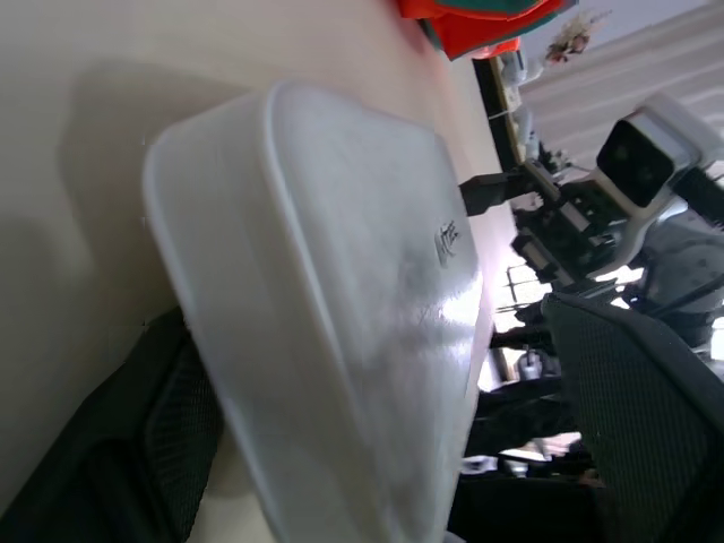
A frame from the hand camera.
> Looking at this photo, what's the depth of point [635, 128]?
(A) 10.8 cm
(B) 22.4 cm
(B) 22.4 cm
> i need the depth for point [296, 252]
(A) 6.1 cm
(B) 1.9 cm
(C) 4.1 cm
(D) 2.8 cm
(A) 6.1 cm
> Kindly provide the distance between point [270, 408] and point [635, 128].
(A) 77.2 cm
(B) 13.2 cm
(C) 42.9 cm
(D) 23.8 cm
(D) 23.8 cm
> Please tell me the depth of point [260, 442] as seen from the camera.
(A) 1.3 cm
(B) 4.0 cm
(C) 6.9 cm
(D) 2.3 cm
(C) 6.9 cm
> How much distance separates the camera from point [316, 391]?
(A) 6.5 cm
(B) 13.6 cm
(C) 9.4 cm
(D) 19.6 cm
(A) 6.5 cm
> Please tell me the depth of point [279, 244] as seen from the camera.
(A) 3.7 cm
(B) 6.0 cm
(C) 9.8 cm
(B) 6.0 cm
